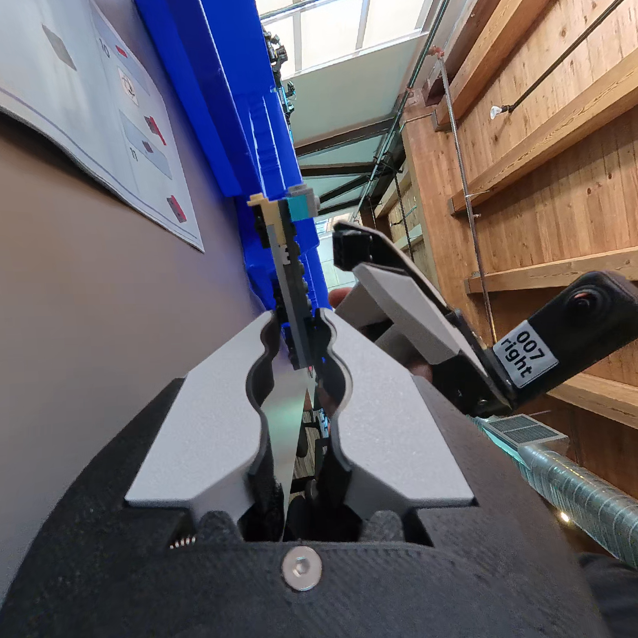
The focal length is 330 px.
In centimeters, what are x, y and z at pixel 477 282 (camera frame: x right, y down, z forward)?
(221.8, -47.5, 484.5)

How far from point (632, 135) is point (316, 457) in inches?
133.23

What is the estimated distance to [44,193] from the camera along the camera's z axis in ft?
0.372

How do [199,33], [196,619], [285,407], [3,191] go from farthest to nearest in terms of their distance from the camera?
[285,407]
[199,33]
[3,191]
[196,619]

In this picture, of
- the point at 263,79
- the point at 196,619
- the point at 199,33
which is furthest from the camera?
the point at 263,79

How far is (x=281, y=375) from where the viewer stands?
0.502 meters

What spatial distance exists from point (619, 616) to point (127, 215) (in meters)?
0.466

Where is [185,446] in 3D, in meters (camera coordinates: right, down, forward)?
(-0.030, 0.029, 0.070)

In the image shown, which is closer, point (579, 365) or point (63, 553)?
point (63, 553)

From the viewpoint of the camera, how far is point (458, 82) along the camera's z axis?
431.4cm

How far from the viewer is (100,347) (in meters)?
0.118

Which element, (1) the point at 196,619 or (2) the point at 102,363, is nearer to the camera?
(1) the point at 196,619

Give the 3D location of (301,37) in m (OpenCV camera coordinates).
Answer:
(-0.200, -2.862, 3.658)

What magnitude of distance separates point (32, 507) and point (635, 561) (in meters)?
3.432

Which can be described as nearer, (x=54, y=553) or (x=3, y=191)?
(x=54, y=553)

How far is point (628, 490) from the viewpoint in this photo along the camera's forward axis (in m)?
3.309

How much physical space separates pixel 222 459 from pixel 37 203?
0.109 m

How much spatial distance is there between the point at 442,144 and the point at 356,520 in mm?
5852

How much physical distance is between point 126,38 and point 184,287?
180 mm

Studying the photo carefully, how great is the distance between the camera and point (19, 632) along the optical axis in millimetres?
41

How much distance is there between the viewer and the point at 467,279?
202.76 inches

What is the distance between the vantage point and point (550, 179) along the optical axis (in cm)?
359.3

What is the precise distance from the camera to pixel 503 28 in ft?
11.219
